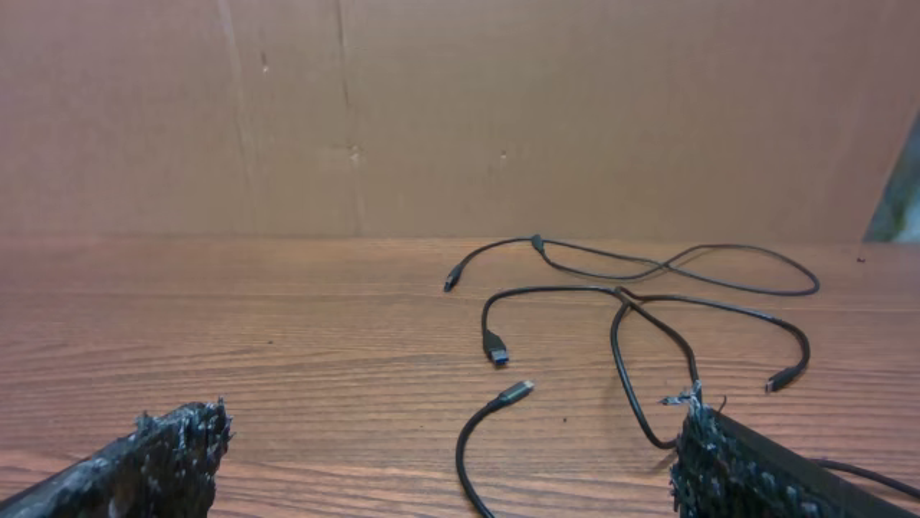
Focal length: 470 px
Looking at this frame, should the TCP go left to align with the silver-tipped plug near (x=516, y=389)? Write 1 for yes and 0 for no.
0
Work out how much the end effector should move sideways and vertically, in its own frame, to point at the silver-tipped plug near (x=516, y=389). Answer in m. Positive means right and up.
[0.046, -0.171]
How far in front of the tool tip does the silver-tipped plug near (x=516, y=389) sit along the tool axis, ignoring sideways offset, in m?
0.214
